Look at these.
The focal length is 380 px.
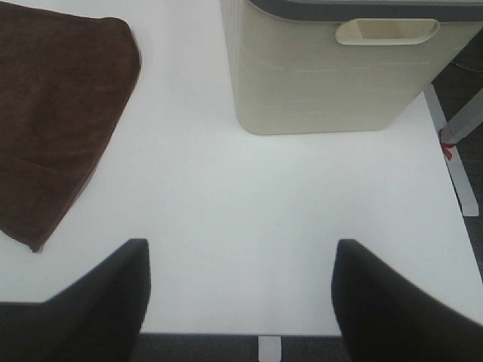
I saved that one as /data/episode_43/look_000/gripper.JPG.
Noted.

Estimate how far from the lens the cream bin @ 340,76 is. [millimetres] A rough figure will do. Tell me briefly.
Approximately 378 mm.
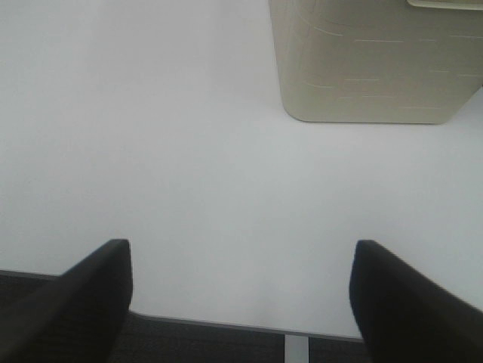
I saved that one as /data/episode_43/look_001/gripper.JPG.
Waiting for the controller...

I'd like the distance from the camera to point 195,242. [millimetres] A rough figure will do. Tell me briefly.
It's 375 mm away.
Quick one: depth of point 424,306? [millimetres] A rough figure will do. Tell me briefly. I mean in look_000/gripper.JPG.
Estimated at 80 mm.
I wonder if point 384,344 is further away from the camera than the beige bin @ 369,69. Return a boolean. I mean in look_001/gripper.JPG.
False
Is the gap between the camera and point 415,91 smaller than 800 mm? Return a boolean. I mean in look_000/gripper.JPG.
True
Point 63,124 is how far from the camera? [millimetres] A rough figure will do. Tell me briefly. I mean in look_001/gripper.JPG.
Approximately 443 mm.
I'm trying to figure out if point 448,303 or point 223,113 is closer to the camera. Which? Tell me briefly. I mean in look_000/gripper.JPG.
Point 448,303.
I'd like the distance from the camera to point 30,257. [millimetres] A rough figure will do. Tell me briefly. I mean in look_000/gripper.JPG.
About 394 mm from the camera.
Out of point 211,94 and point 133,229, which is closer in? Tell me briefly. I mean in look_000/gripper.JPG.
Point 133,229 is the nearer one.
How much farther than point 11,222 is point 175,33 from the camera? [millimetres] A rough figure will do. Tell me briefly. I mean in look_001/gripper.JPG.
Approximately 158 mm.
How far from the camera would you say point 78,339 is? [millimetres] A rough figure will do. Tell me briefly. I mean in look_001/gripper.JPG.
The camera is 76 mm from point 78,339.
